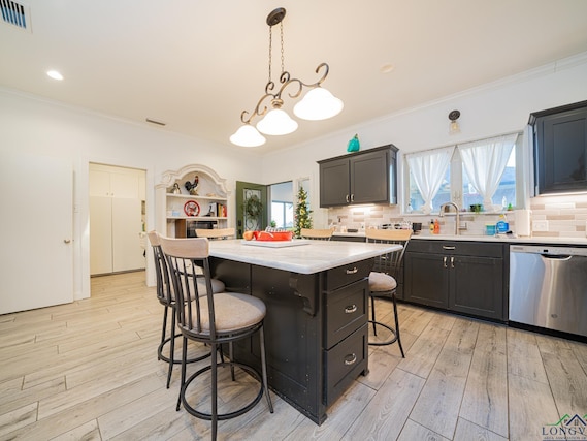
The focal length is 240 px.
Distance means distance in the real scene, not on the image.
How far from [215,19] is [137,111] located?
7.95ft

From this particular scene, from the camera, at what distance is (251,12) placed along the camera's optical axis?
2029mm

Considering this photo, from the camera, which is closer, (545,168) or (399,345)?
(399,345)

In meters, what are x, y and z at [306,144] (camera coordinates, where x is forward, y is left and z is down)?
(5.35, -0.27, -1.68)

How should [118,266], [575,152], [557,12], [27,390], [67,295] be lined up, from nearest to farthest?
1. [27,390]
2. [557,12]
3. [575,152]
4. [67,295]
5. [118,266]

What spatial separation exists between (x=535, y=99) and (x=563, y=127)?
1.96 ft

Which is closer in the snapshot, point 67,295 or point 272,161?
point 67,295

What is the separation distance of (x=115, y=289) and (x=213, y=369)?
3898 mm

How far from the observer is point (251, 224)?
19.0 feet

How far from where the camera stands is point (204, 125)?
14.3 feet

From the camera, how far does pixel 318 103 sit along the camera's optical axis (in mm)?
1836

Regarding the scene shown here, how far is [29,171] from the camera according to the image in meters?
3.04

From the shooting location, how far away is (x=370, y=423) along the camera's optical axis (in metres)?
1.41

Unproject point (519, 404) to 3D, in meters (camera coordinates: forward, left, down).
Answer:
(1.60, -1.40, 1.15)

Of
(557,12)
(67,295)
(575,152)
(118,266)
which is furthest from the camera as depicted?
(118,266)

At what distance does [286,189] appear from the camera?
909 cm

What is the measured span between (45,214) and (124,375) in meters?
2.84

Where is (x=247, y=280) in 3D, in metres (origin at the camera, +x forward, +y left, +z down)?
(1.78, 0.35, 0.44)

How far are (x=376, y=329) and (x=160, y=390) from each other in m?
2.02

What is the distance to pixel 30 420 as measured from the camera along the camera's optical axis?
134 cm

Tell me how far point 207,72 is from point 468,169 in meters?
3.67

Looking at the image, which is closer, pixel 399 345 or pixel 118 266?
pixel 399 345

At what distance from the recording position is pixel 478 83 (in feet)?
10.7
